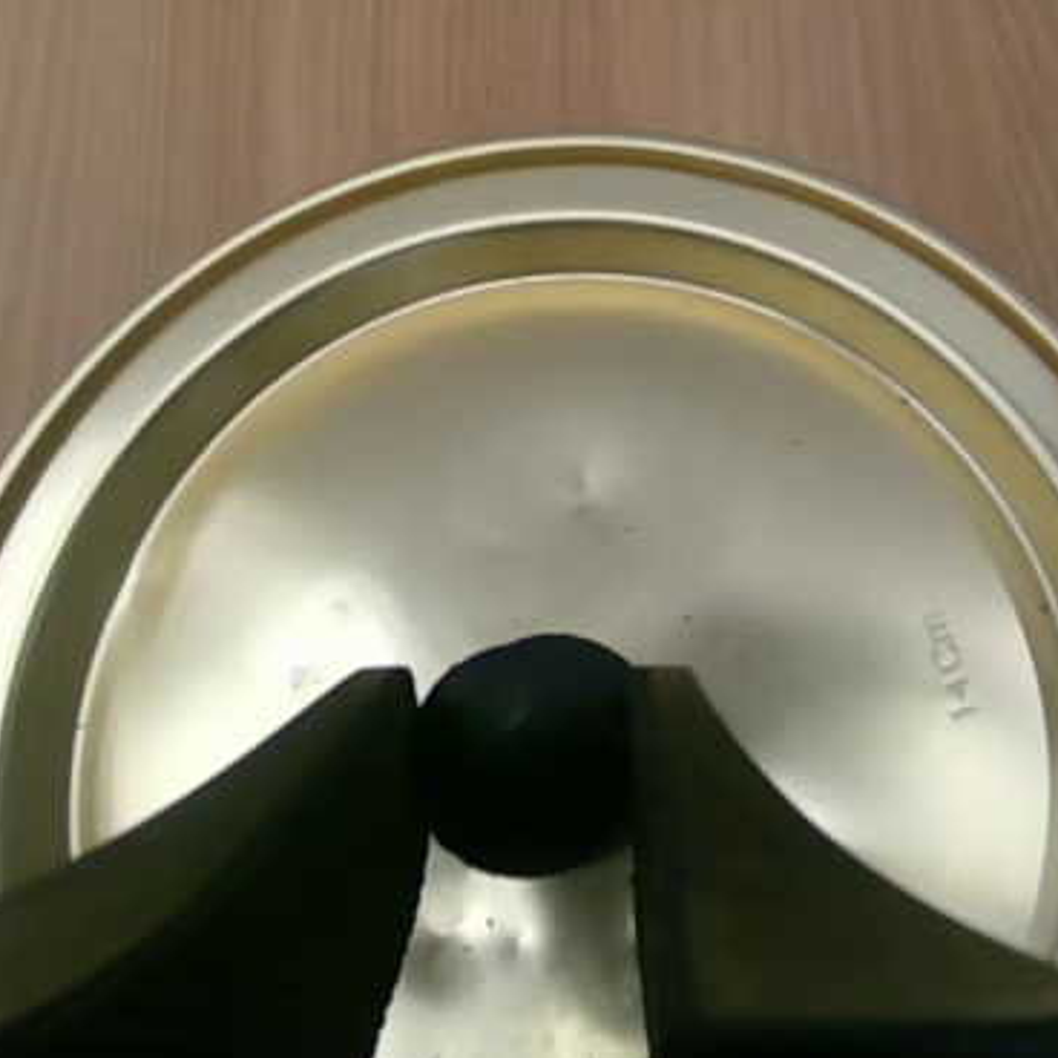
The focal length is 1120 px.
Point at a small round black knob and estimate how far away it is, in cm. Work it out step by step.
Location: (530, 763)
Opposite edges: (527, 639), (527, 878)
Size in the image = 878 - 639 = 239 px
Actual size ≈ 2.5 cm
Distance = focal length * actual size / size in the image = 1120 * 2.5 / 239 = 11.7 cm
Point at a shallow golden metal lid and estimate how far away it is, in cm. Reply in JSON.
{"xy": [654, 461], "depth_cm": 14.8}
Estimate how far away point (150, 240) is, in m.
0.256
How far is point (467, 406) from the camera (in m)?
0.151
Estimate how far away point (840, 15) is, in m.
0.288
